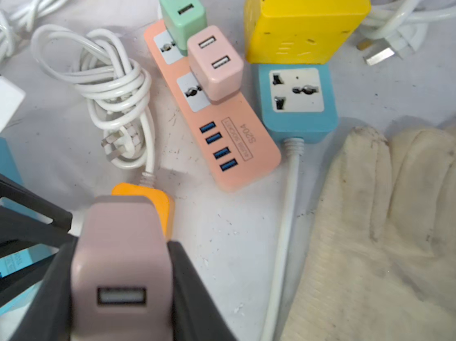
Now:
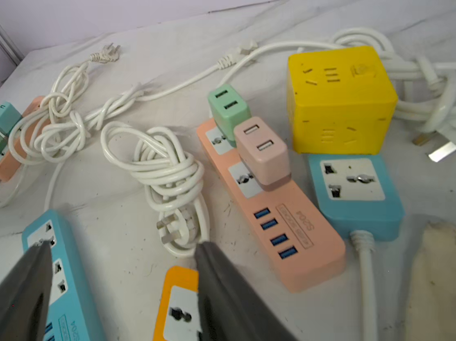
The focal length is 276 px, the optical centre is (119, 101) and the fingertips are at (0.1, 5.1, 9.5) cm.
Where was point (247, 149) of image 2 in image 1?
[200, 66]
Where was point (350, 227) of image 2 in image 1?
[286, 136]
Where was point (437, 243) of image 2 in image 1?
[356, 146]
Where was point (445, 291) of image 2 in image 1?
[352, 187]
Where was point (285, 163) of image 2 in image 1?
[238, 79]
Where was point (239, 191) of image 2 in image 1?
[186, 104]
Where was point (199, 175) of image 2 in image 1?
[146, 87]
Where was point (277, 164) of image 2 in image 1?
[230, 81]
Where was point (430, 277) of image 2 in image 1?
[343, 176]
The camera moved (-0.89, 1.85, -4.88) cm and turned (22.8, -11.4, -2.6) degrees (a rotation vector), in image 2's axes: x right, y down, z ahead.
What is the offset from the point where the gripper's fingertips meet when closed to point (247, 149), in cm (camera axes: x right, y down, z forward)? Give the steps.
Match in image 1: (200, 66)
Lens distortion: small, but non-square pixels can throw off triangulation
Depth by eye ≈ 22.1 cm
Right of the camera ≈ 10.3 cm
Down from the camera ≈ 3.6 cm
Offset = (right, down, depth) − fingertips = (10.3, 3.6, 22.1) − (0.1, 5.1, 9.5) = (10.2, -1.5, 12.6) cm
If I closed now, would that point be between the fingertips? no
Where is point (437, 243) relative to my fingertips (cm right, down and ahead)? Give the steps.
Match in image 1: (356, 146)
Lens distortion: small
With the camera's turn undone = (356, 146) rotated by (-22.8, 11.4, 2.6) degrees = (537, 326)
Disparity in x = 537 − 437 = 100 px
Pixels from centre = 537 − 119 = 418 px
Depth = (focal length × move right − pixels from centre × move ahead) / disparity = (276 × (-0.89) − 418 × (-4.88)) / 100 = (-245.64 − (-2039.84)) / 100 = 1794.2 / 100 = 17.9 cm
Right of the camera ≈ 20.8 cm
Down from the camera ≈ 8.6 cm
Offset = (right, down, depth) − fingertips = (20.8, 8.6, 17.9) − (0.1, 5.1, 9.5) = (20.7, 3.5, 8.4) cm
If I closed now, would that point be between the fingertips? no
